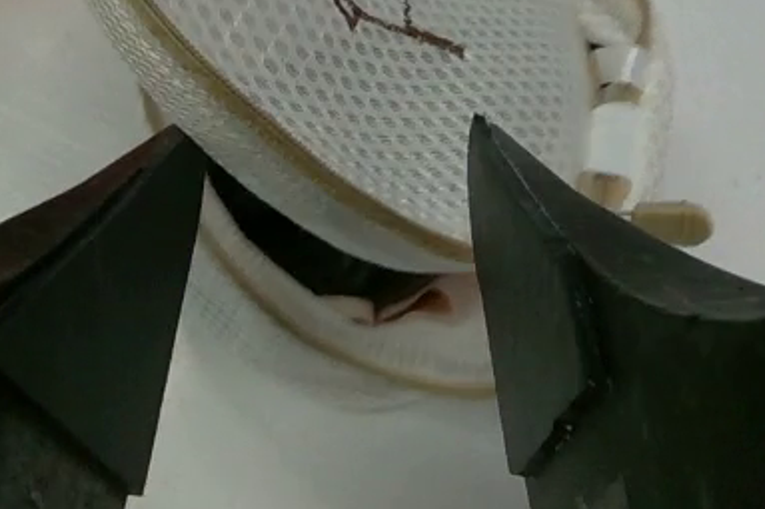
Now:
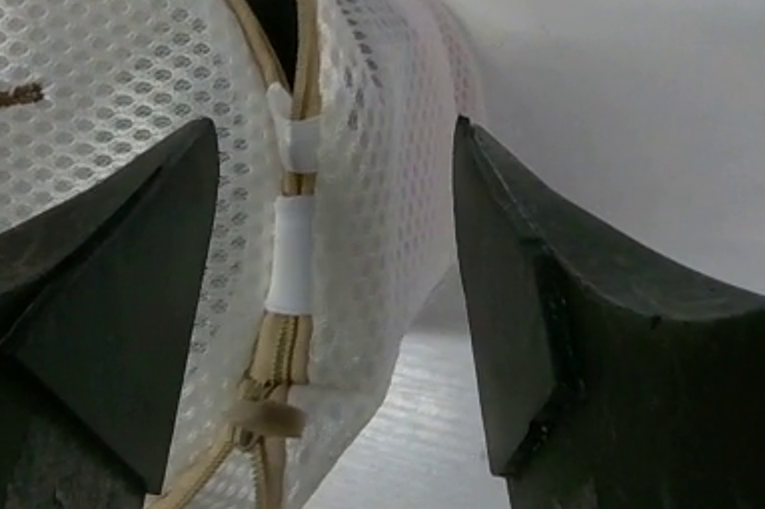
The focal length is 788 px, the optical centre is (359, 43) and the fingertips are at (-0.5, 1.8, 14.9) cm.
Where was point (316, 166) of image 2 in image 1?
[643, 87]
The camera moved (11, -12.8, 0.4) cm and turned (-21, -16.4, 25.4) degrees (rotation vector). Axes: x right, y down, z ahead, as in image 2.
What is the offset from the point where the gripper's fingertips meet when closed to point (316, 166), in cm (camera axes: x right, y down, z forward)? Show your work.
Match in image 1: (643, 87)
Lens distortion: small
Corrected for the turn = (643, 87) rotated by (21, 16.4, -25.4) degrees = (886, -445)
Shift in y = -445 - 166 = -611 px
Pixels from centre = -445 - 43 = -488 px
Depth = (focal length * move down - pixels from centre * move ahead) / shift = (788 * (-12.8) - (-488) * 0.4) / (-611) = (-10086.4 - (-195.2)) / (-611) = -9891.2 / (-611) = 16.2 cm
Right of the camera = (x - centre x) * depth / focal length = (316 - 359) * 16.2 / 788 = -0.9 cm
Down from the camera = (y - centre y) * depth / focal length = (166 - 43) * 16.2 / 788 = 2.5 cm
From the fingertips = (right, down, depth) - fingertips = (-0.9, 2.5, 16.2) - (-0.5, 1.8, 14.9) = (-0.4, 0.7, 1.3) cm
Would the fingertips close on that exact spot? maybe
